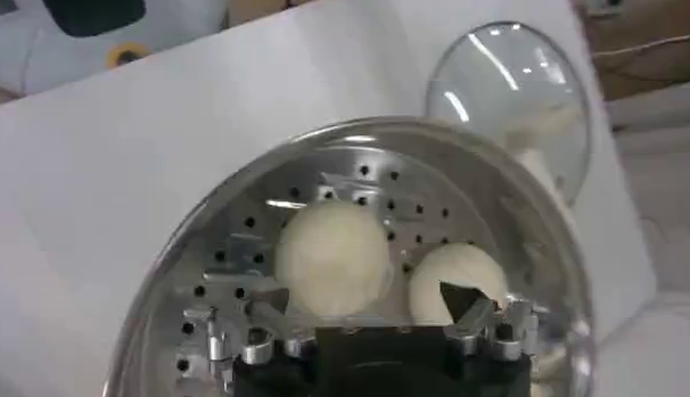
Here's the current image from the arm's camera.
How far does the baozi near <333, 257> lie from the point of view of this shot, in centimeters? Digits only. 21.8
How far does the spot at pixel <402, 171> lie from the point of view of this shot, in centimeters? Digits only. 28.1
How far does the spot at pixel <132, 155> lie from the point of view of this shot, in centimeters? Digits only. 35.1
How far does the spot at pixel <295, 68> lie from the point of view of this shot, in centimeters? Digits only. 41.0
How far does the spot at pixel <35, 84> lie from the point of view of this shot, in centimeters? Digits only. 74.2
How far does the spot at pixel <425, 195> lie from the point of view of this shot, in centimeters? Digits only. 28.9
